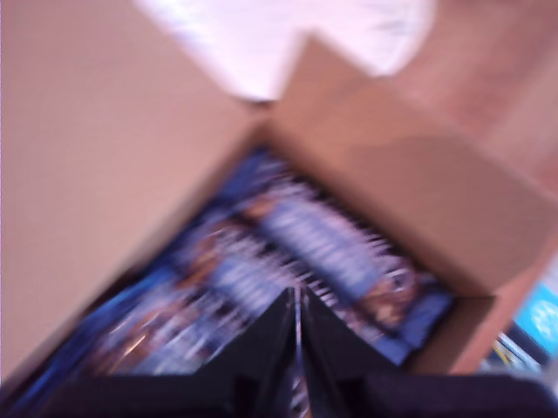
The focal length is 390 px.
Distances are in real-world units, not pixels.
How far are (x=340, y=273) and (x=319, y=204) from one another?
1.73 inches

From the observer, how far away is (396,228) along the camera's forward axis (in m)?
0.233

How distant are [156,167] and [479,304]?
0.626 ft

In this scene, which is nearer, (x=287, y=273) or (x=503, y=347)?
(x=287, y=273)

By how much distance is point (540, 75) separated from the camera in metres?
0.319

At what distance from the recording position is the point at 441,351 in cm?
21.7

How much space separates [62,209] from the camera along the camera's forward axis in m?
0.184

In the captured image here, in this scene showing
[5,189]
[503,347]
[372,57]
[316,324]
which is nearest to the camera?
[316,324]

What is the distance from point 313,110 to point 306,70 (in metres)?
0.021

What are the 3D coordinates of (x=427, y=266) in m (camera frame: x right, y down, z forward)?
(0.085, 0.032, 0.236)

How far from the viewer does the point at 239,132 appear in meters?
0.206

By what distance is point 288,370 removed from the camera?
0.111 meters

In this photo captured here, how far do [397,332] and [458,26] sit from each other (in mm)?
256

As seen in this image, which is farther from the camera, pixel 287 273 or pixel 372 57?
pixel 372 57

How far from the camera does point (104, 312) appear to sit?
8.51 inches

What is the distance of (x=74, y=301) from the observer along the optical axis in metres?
0.195

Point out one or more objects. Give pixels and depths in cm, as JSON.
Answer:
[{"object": "open box", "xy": [289, 243], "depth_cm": 23.5}]

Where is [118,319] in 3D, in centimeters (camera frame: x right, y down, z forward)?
(-9.1, 5.7, 21.6)
